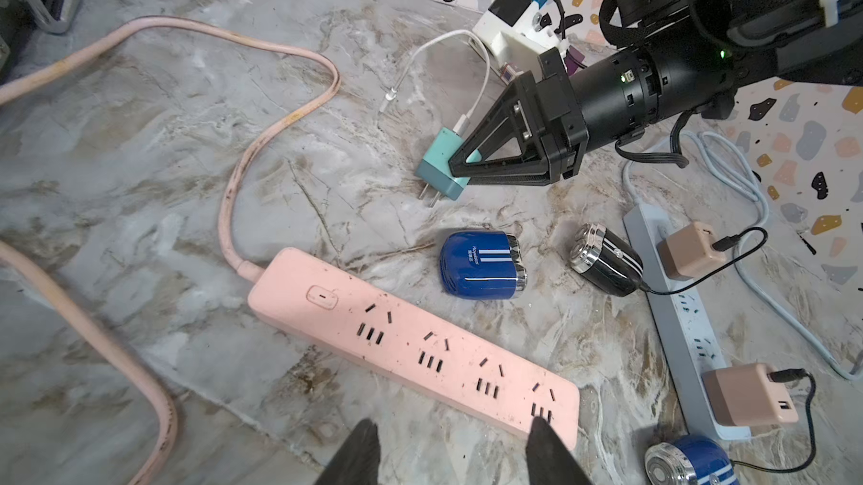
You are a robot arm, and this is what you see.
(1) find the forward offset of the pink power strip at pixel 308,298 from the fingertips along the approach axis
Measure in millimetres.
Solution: ~100 mm
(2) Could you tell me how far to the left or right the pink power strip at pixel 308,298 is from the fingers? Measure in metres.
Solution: left by 0.089 m
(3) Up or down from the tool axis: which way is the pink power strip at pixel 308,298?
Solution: down
